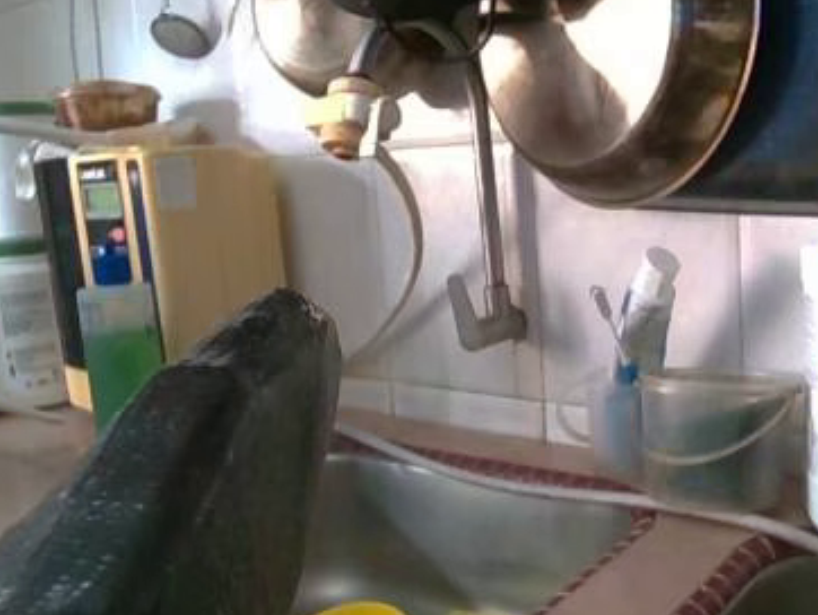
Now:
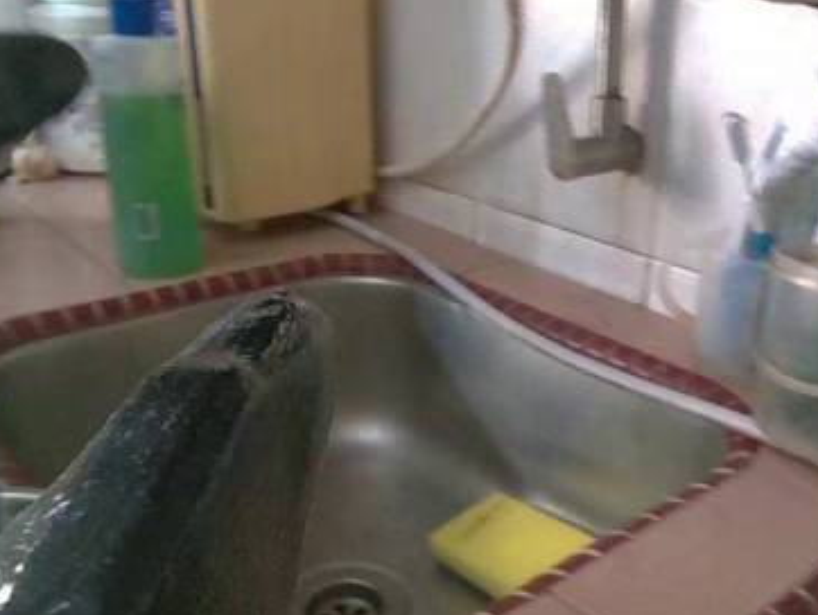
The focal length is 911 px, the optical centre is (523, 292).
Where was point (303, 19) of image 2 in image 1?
[234, 255]
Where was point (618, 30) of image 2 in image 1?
[496, 238]
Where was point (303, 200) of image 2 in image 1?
hidden
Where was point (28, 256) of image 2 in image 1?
[13, 483]
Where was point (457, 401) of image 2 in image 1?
[406, 544]
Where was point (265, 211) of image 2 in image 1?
hidden
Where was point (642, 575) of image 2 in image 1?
[601, 599]
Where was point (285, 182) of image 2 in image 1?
hidden
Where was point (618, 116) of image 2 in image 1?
[505, 299]
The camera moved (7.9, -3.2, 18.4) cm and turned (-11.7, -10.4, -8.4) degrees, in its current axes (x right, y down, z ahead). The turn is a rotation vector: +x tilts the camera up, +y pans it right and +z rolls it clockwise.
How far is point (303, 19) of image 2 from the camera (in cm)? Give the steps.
Match in image 1: (234, 255)
Lens distortion: small
With the camera's turn undone = (234, 255) rotated by (11.7, 10.4, 8.4) degrees = (423, 40)
Parallax in x = 423 - 303 = 120 px
Pixels from centre = 423 - 523 = -100 px
Depth = (focal length * move right - pixels from centre * move ahead) / parallax = (911 * 7.9 - (-100) * 18.4) / 120 = (7196.9 - (-1840)) / 120 = 9036.9 / 120 = 75.3 cm
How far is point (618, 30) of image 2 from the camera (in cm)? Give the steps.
Match in image 1: (496, 238)
Lens distortion: small
With the camera's turn undone = (496, 238) rotated by (11.7, 10.4, 8.4) degrees = (687, 54)
Parallax in x = 687 - 618 = 69 px
Pixels from centre = 687 - 523 = 164 px
Depth = (focal length * move right - pixels from centre * move ahead) / parallax = (911 * 7.9 - 164 * 18.4) / 69 = (7196.9 - 3017.6) / 69 = 4179.3 / 69 = 60.6 cm
